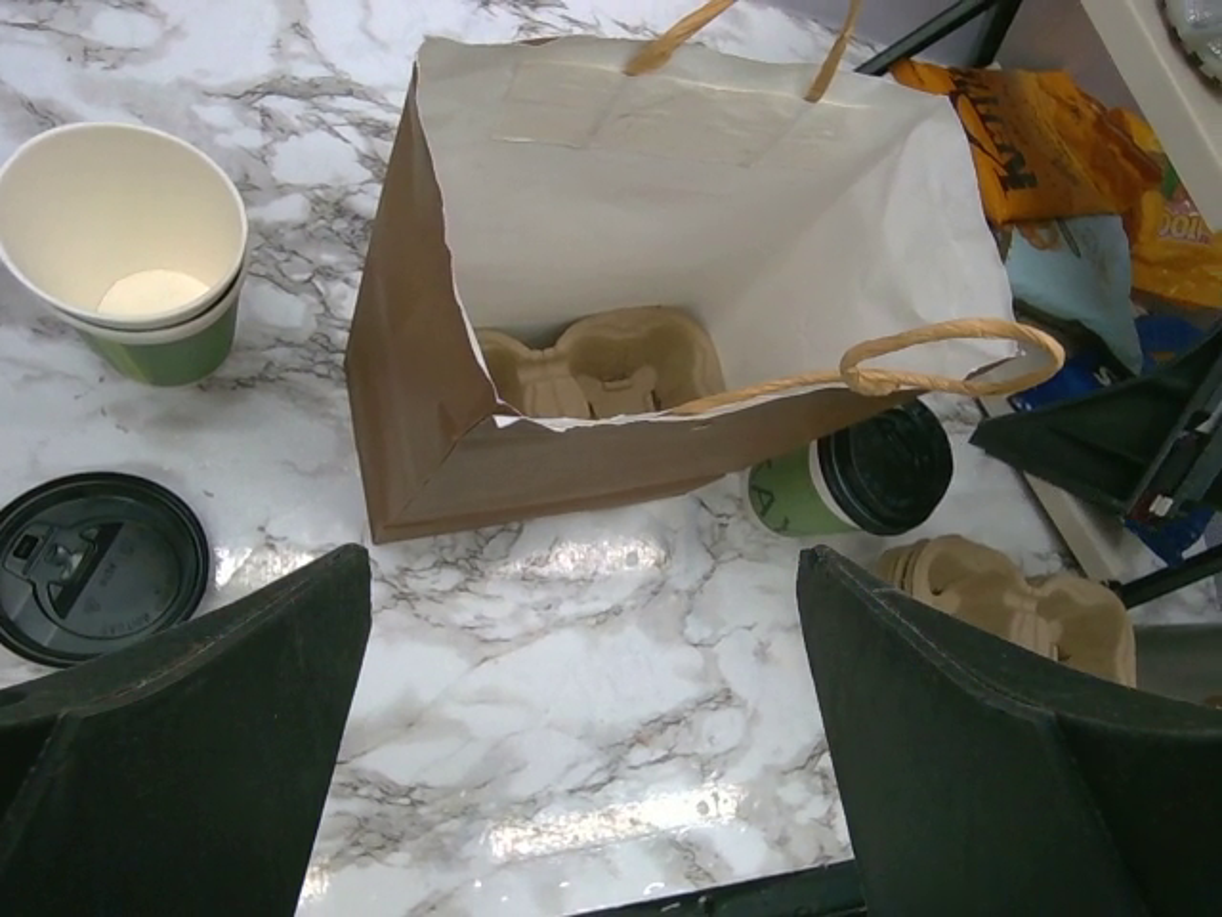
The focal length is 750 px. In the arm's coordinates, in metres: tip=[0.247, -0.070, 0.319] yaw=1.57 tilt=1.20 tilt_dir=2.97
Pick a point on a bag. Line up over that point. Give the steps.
Bag: pixel (562, 190)
Where the gripper would land: (381, 644)
Offset right in the picture ~ 0.031 m
Offset up in the picture ~ 0.173 m
Picture right, in the arm's axes = (cos(yaw), sin(yaw)) = (cos(1.57), sin(1.57)) = (0.001, 1.000)
Picture up, in the arm's axes = (-sin(yaw), cos(yaw)) = (-1.000, 0.001)
Move = offset right * picture right + offset up * picture up = 0.031 * (0.001, 1.000) + 0.173 * (-1.000, 0.001) = (-0.173, 0.031) m
Goal = tip + move = (0.247, -0.070) + (-0.173, 0.031) = (0.074, -0.039) m
Length of the move = sqrt((-0.173)**2 + 0.031**2) = 0.176 m
Lined up before the move (within 0.02 m)? 0.176 >= 0.02, so no
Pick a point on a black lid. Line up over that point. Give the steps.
Black lid: pixel (888, 467)
Where the gripper would land: (381, 644)
Offset right in the picture ~ 0.258 m
Offset up in the picture ~ 0.100 m
Picture right, in the arm's axes = (cos(yaw), sin(yaw)) = (cos(1.57), sin(1.57)) = (0.001, 1.000)
Picture up, in the arm's axes = (-sin(yaw), cos(yaw)) = (-1.000, 0.001)
Move = offset right * picture right + offset up * picture up = 0.258 * (0.001, 1.000) + 0.100 * (-1.000, 0.001) = (-0.100, 0.258) m
Goal = tip + move = (0.247, -0.070) + (-0.100, 0.258) = (0.147, 0.188) m
Length of the move = sqrt((-0.100)**2 + 0.258**2) = 0.277 m
Lined up before the move (within 0.02 m)? 0.277 >= 0.02, so no
